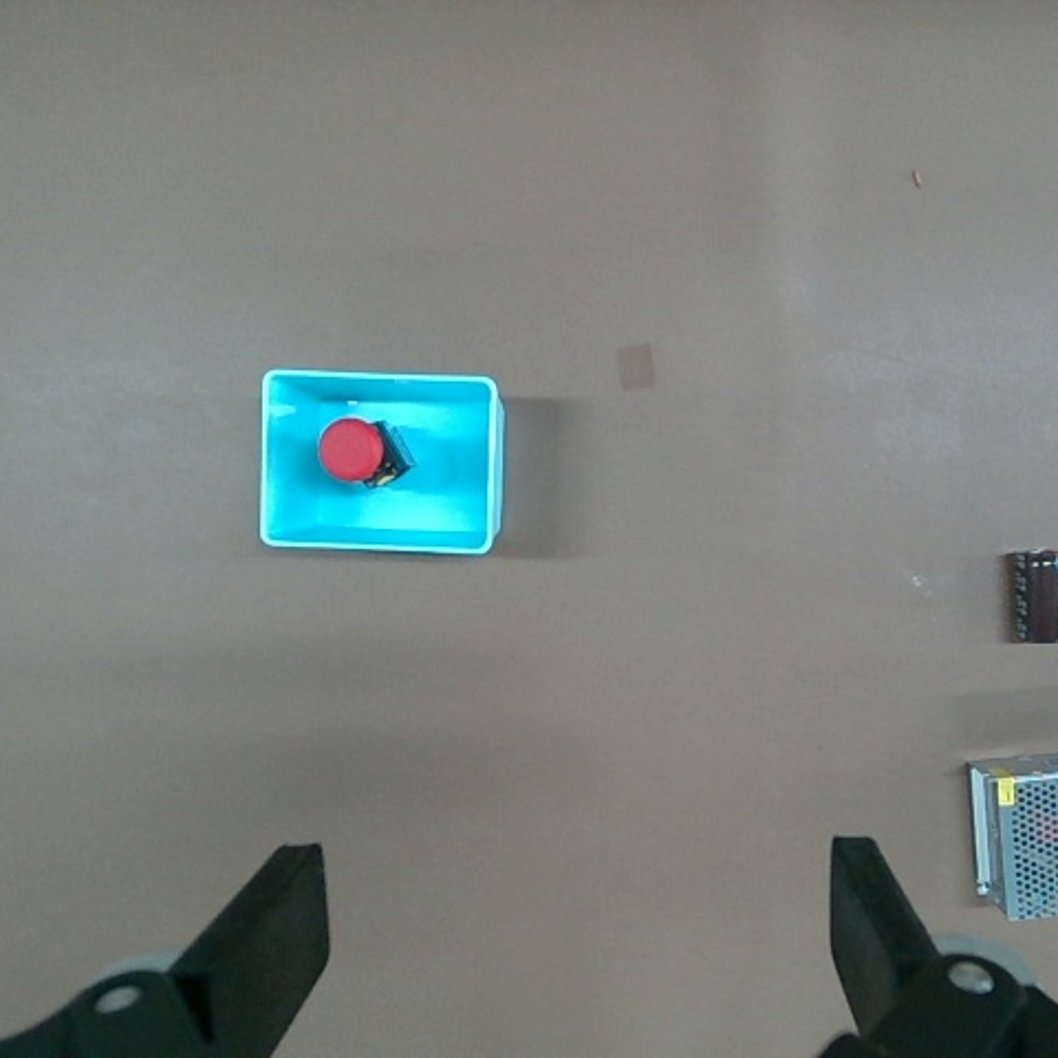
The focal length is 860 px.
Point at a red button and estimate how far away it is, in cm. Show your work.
Pixel: (353, 450)
Edge pixels: (320, 449), (382, 449)
Apparent size = 382 - 320 = 62 px
True size: about 3.7 cm
Depth = focal length * true size / apparent size = 860 * 3.7 / 62 = 51.3 cm
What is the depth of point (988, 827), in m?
0.585
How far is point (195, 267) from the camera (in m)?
0.590
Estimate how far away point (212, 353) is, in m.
0.593
